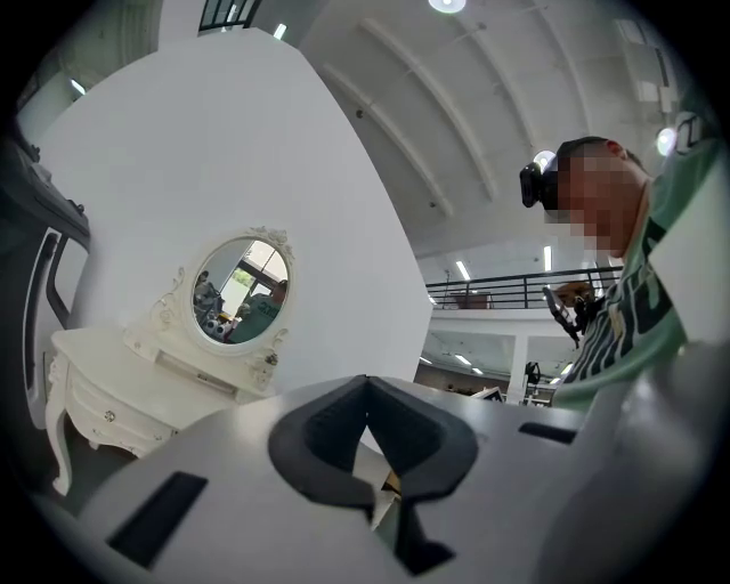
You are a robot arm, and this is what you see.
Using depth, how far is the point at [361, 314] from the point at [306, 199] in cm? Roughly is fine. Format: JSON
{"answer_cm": 86}
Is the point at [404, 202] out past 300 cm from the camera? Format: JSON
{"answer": true}
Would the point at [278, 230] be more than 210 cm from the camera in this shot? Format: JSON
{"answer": false}
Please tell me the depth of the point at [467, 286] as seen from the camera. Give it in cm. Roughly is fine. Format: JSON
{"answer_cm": 407}
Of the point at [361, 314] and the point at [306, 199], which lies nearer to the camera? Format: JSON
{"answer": "point at [306, 199]"}
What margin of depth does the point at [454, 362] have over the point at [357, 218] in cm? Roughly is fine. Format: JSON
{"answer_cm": 410}
